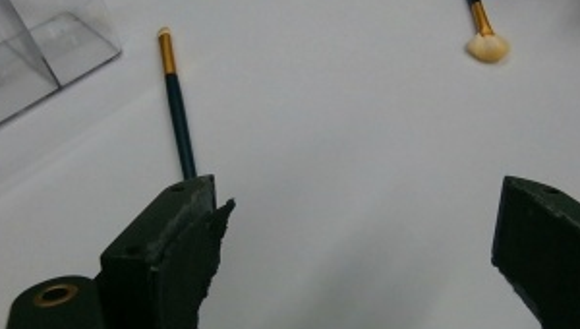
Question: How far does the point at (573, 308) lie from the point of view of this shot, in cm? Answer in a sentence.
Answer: In this image, the depth of the point at (573, 308) is roughly 7.1 cm.

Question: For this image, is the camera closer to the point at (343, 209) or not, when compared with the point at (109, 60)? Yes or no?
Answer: Yes

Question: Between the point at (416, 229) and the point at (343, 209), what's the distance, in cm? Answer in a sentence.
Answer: The actual distance between the point at (416, 229) and the point at (343, 209) is close to 3.6 cm.

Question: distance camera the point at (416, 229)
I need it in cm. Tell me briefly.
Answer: The point at (416, 229) sits 19.6 cm from the camera.

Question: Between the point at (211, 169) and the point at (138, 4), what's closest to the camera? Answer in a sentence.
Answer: In the comparison between the point at (211, 169) and the point at (138, 4), the closer to the camera is the point at (211, 169).

